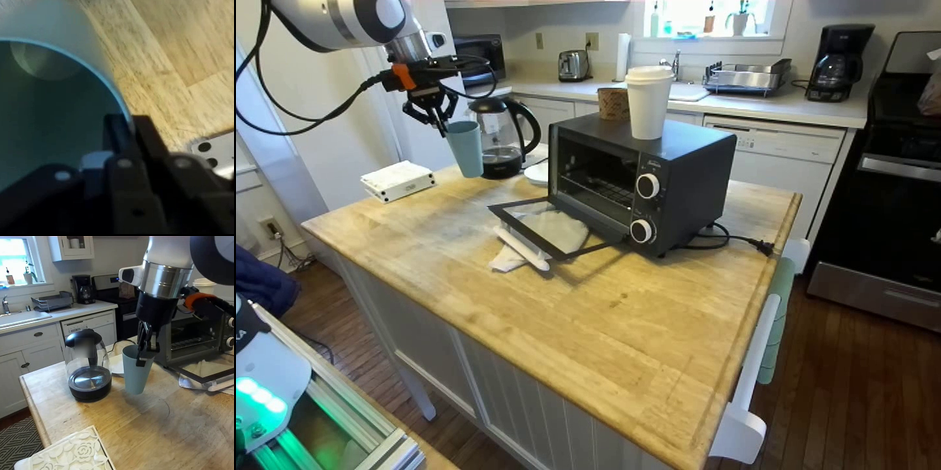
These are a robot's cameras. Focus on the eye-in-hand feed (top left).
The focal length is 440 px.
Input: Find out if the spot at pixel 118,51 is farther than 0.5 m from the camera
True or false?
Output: False.
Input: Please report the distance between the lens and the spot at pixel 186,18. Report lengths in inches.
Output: 13.0 in.
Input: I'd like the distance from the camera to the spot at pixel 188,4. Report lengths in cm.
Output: 32.6 cm.
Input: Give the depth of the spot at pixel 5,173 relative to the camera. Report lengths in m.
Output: 0.207 m.
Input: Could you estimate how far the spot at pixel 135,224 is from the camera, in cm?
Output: 9.6 cm.
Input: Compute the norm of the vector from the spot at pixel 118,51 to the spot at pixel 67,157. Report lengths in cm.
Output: 14.8 cm.
